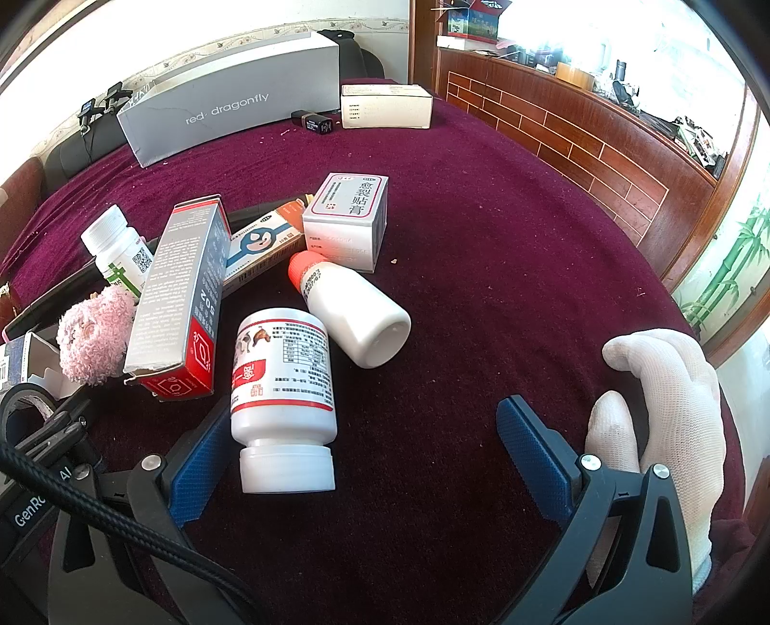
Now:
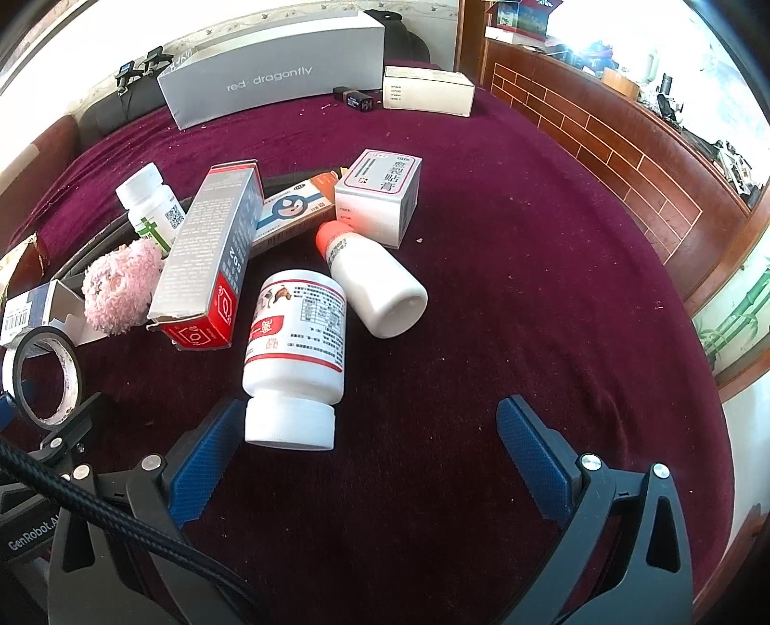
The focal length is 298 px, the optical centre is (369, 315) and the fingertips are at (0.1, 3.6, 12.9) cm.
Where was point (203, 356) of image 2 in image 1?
[187, 406]
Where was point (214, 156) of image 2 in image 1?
[178, 193]
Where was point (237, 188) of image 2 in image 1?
[202, 226]
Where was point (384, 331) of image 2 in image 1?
[370, 361]
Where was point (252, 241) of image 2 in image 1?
[223, 280]
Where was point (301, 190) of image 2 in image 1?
[268, 221]
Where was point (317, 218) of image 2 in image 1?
[287, 249]
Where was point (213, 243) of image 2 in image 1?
[183, 287]
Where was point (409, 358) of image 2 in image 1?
[399, 385]
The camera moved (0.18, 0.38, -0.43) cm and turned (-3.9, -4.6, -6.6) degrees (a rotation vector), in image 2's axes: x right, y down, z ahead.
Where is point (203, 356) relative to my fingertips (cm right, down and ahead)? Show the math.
Match in image 1: (187, 406)
Lens distortion: too large to triangulate
Depth ≈ 12.1 cm
Right of the camera ≈ -7.7 cm
Down from the camera ≈ 1.9 cm
Offset = (right, down, depth) − fingertips = (-7.7, 1.9, 12.1) − (0.1, 3.6, 12.9) = (-7.8, -1.7, -0.8) cm
Between the fingers? no
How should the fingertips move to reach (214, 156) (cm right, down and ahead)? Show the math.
Match in image 1: (178, 193)
Lens distortion: too large to triangulate
Depth ≈ 22.8 cm
Right of the camera ≈ -15.0 cm
Down from the camera ≈ -15.4 cm
Offset = (right, down, depth) − fingertips = (-15.0, -15.4, 22.8) − (0.1, 3.6, 12.9) = (-15.1, -19.0, 9.9) cm
Between the fingers? no
